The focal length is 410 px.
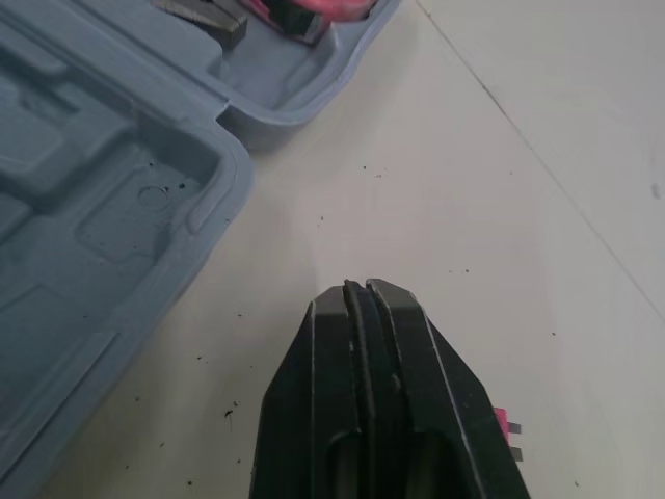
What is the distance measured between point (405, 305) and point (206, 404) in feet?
0.154

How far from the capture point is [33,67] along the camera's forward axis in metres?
0.091

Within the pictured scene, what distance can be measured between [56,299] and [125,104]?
0.154ft

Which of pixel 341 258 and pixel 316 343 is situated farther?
pixel 341 258

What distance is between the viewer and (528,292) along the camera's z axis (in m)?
0.128

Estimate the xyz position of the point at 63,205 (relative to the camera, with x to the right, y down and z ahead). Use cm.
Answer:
(-6.1, -1.1, 9.2)

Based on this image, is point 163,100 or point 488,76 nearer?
point 163,100

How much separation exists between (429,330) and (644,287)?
12.6 cm

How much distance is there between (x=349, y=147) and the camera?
0.410 ft

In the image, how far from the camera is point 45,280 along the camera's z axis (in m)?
0.086

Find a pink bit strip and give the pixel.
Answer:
(503, 420)

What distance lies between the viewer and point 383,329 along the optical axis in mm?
71

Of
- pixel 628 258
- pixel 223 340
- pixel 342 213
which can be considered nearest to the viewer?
pixel 223 340

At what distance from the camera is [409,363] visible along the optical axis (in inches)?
2.52

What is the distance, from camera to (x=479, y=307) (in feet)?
0.392

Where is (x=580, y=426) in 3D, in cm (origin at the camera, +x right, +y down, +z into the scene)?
(7.1, 5.0, 11.7)

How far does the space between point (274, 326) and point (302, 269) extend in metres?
0.016

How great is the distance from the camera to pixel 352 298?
87 millimetres
